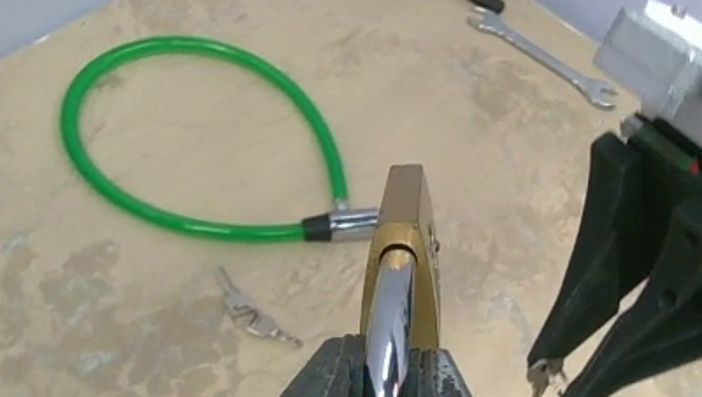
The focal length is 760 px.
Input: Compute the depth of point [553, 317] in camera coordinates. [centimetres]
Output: Approx. 34.5 centimetres
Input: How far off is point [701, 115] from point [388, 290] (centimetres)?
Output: Approx. 18.6 centimetres
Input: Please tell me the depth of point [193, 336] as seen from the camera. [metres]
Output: Approx. 0.512 metres
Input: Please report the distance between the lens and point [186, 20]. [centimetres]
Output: Approx. 68.5 centimetres
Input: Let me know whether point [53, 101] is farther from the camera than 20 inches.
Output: Yep
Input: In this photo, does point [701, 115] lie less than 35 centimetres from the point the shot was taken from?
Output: Yep
